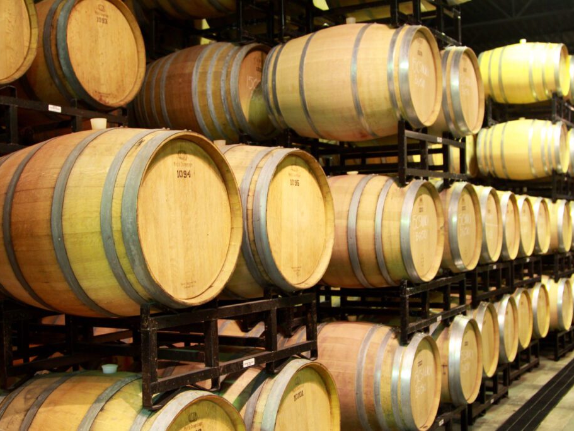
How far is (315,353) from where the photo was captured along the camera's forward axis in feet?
13.5

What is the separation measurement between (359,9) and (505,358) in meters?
4.11

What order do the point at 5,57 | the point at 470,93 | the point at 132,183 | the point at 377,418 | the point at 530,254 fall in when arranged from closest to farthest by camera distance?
the point at 132,183, the point at 5,57, the point at 377,418, the point at 470,93, the point at 530,254

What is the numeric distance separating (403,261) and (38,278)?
282cm

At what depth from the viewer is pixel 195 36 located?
23.1 feet

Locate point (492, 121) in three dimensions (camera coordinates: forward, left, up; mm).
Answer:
(9303, -2817, 1287)

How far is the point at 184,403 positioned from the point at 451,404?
3.63 metres

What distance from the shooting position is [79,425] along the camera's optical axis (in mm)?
2965

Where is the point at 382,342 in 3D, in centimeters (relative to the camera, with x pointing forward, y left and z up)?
(498, -70, -93)

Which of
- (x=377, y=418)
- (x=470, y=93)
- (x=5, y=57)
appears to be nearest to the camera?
(x=5, y=57)

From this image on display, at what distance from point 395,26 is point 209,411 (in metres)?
3.43

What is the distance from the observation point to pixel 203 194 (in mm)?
3104

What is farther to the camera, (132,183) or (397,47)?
(397,47)

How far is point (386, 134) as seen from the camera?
5292 mm

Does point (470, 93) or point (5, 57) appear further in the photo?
point (470, 93)

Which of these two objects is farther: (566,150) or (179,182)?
(566,150)

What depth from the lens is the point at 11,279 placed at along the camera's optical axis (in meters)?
3.13

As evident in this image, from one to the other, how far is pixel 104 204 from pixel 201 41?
191 inches

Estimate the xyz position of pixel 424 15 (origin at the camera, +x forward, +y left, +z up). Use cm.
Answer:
(671, -136, 197)

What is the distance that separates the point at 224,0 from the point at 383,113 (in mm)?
1980

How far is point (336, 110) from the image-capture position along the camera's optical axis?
5.02 metres

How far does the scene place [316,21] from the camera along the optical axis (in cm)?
682

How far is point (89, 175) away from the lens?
2819 millimetres
